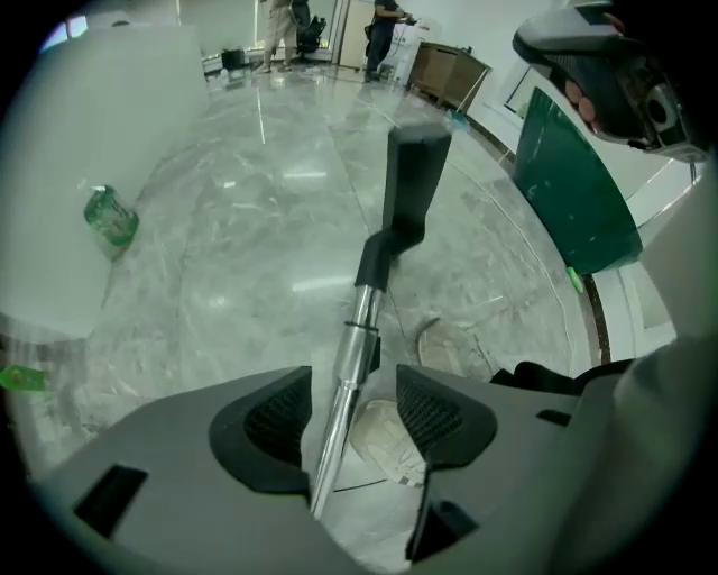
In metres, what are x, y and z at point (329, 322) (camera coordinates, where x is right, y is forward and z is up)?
(-0.051, 0.289, -0.066)

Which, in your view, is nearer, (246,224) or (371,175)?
(246,224)

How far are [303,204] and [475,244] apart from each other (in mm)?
498

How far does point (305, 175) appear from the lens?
1.323 feet

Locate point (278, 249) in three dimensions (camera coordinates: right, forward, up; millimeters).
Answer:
(-158, 316, 70)

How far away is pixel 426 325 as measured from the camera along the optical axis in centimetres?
32.3

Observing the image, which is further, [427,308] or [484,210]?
[484,210]

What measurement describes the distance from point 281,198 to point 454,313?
0.486 meters

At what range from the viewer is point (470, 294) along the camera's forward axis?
378mm

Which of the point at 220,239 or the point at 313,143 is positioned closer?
the point at 220,239

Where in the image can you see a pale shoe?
(388,432)

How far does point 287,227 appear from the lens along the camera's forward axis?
13.29 inches

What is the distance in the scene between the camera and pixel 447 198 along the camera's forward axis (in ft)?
1.664

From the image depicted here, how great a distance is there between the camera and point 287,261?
312 millimetres

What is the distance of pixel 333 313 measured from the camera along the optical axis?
0.297m

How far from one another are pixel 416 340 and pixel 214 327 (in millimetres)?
371

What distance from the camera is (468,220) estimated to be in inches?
19.29

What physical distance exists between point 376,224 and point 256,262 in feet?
0.907
